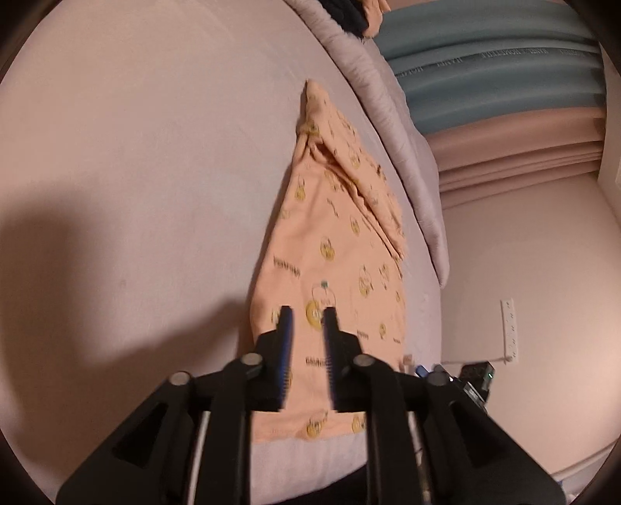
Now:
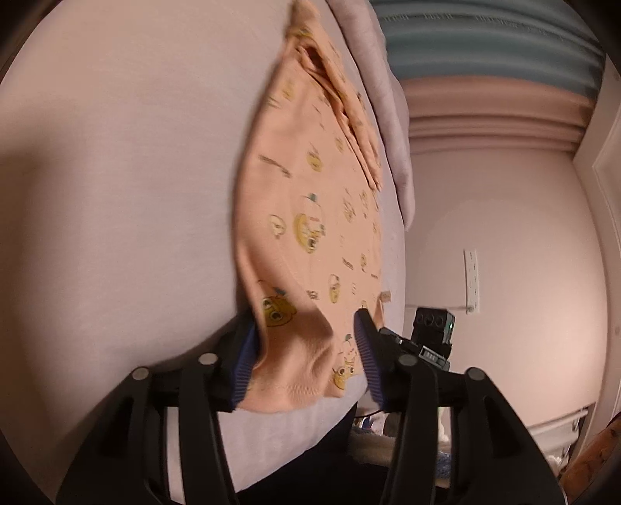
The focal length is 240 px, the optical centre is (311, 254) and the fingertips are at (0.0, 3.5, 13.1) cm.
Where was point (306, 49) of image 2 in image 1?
[316, 145]
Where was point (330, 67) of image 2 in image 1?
[338, 157]
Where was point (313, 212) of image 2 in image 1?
[324, 297]
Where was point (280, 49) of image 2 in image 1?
[294, 150]
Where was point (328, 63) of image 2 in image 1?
[336, 154]
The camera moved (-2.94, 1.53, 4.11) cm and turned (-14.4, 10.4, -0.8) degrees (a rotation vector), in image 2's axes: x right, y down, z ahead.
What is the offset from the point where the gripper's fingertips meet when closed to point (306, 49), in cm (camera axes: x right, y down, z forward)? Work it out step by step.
Same point in image 1: (316, 145)
Lens distortion: noticeable, but triangulation still works here
Corrected for the turn = (316, 145) rotated by (14.4, -10.4, 0.8) degrees = (271, 58)
Disparity in x = 271 - 306 = -35 px
Pixels from centre = 271 - 311 = -40 px
Depth = (focal length * move right - pixels from centre * move ahead) / disparity = (240 * (-2.94) - (-40) * 4.11) / (-35) = (-705.6 - (-164.4)) / (-35) = -541.2 / (-35) = 15.5 cm
Right of the camera ~ -0.4 cm
Down from the camera ~ -18.3 cm
From the fingertips = (right, down, depth) - fingertips = (-0.4, -18.3, 15.5) - (0.0, 3.5, 13.1) = (-0.4, -21.8, 2.4) cm
Between the fingers? no
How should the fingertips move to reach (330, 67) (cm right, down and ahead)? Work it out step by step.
Same point in image 1: (338, 157)
Lens distortion: noticeable, but triangulation still works here
Corrected for the turn = (338, 157) rotated by (14.4, -10.4, 0.8) degrees = (297, 78)
Disparity in x = 297 - 330 = -33 px
Pixels from centre = 297 - 311 = -14 px
Depth = (focal length * move right - pixels from centre * move ahead) / disparity = (240 * (-2.94) - (-14) * 4.11) / (-33) = (-705.6 - (-57.54)) / (-33) = -648.06 / (-33) = 19.6 cm
Right of the camera ~ 2.0 cm
Down from the camera ~ -19.9 cm
From the fingertips = (right, down, depth) - fingertips = (2.0, -19.9, 19.6) - (0.0, 3.5, 13.1) = (2.0, -23.4, 6.5) cm
Between the fingers? no
